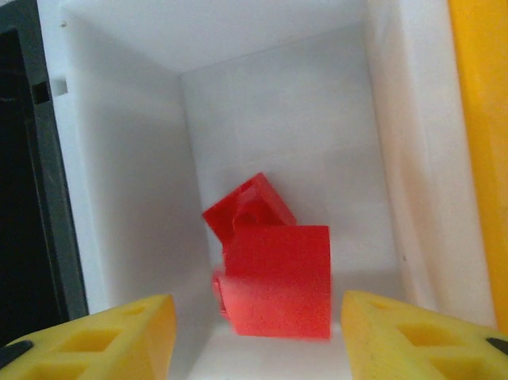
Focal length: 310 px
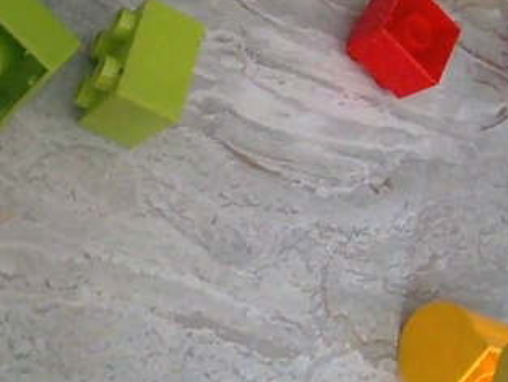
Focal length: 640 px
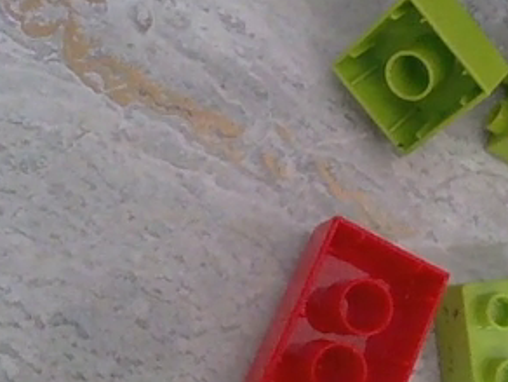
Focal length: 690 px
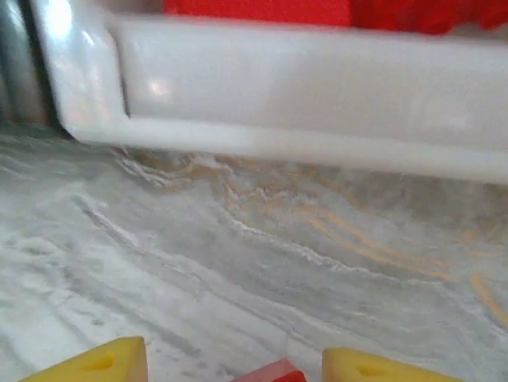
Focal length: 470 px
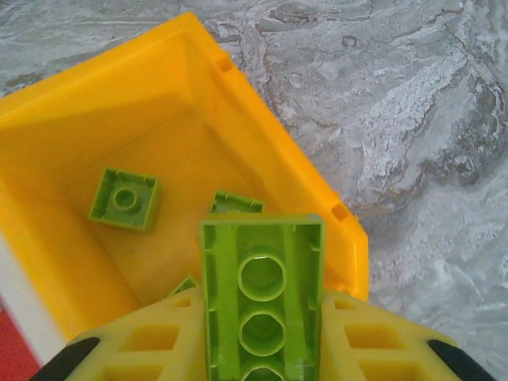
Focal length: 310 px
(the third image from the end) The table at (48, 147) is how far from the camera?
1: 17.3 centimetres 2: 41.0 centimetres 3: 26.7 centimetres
1
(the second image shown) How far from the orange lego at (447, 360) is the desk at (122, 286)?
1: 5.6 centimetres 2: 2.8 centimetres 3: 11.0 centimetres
3
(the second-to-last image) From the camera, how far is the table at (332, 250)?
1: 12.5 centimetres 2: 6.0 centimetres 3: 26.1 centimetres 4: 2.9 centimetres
1
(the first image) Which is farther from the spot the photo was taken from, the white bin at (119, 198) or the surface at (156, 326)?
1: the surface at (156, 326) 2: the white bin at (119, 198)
2
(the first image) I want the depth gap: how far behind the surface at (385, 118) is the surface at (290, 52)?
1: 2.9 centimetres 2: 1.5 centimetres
1
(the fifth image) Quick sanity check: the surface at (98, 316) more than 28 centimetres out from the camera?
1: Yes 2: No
2
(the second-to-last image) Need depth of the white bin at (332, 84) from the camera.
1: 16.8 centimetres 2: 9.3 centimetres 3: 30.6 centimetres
2
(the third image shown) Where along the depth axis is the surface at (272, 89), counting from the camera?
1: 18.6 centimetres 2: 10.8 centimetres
1
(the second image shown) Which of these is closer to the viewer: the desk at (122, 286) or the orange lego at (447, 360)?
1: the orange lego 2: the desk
2
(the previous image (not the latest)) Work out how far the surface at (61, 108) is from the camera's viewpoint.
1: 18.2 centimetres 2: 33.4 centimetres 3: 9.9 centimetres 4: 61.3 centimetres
3
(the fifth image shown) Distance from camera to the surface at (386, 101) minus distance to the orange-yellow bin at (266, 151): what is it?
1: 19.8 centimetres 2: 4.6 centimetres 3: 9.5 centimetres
3
